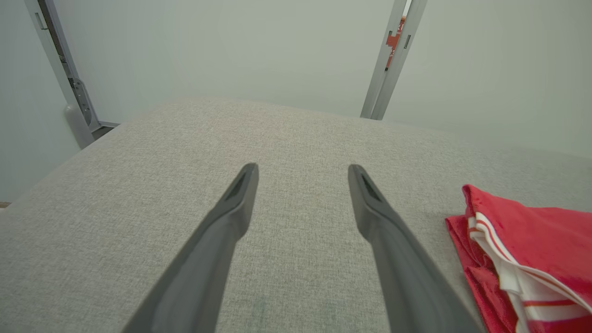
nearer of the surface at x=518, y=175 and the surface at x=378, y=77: surface at x=518, y=175
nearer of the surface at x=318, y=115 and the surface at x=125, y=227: surface at x=125, y=227
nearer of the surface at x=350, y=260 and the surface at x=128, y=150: surface at x=350, y=260
